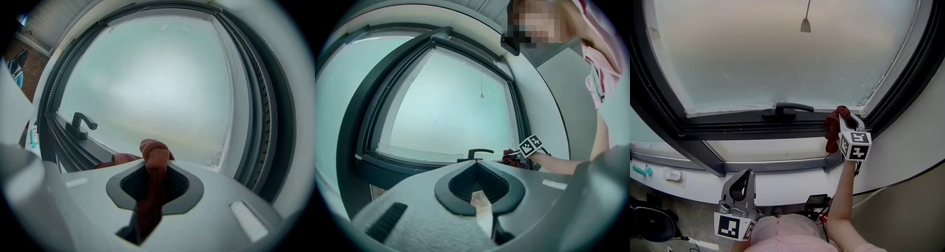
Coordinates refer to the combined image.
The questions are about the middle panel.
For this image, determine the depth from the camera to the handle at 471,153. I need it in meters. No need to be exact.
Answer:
0.31
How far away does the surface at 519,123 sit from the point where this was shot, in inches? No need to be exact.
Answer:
21
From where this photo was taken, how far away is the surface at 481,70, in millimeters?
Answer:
591
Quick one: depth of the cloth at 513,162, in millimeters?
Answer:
349
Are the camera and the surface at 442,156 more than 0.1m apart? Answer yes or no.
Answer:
yes
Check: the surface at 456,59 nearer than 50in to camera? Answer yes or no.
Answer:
yes
